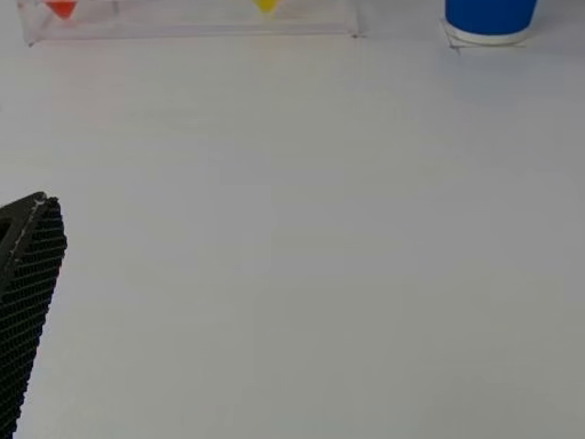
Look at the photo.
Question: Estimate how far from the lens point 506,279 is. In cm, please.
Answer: 32.0 cm

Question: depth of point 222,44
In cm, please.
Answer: 51.8 cm

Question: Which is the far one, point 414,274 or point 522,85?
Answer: point 522,85

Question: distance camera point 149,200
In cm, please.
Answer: 37.0 cm

